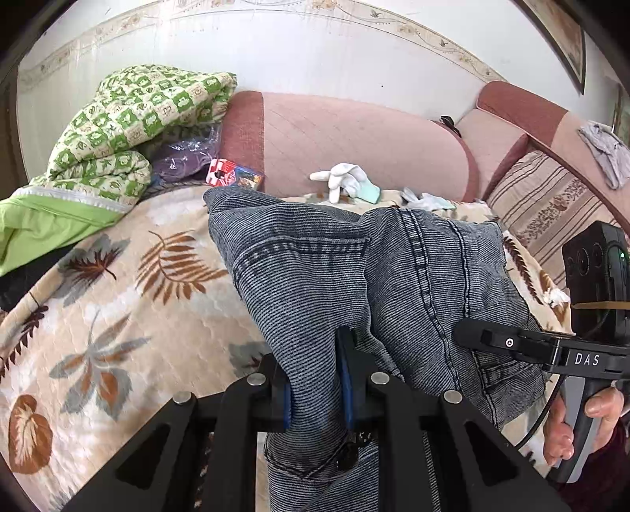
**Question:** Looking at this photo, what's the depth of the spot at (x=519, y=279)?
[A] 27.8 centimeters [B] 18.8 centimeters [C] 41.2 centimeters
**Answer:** [C]

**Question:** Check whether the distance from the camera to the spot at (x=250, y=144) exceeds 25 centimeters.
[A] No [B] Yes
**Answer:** [B]

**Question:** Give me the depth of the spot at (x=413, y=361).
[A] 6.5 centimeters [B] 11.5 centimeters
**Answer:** [B]

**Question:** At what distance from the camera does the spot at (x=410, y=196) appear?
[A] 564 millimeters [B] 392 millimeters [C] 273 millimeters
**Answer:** [A]

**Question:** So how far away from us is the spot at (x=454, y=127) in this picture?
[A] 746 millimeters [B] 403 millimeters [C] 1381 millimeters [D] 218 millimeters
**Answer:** [A]

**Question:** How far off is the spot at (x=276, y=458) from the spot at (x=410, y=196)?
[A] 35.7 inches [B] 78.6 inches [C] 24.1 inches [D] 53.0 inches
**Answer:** [C]

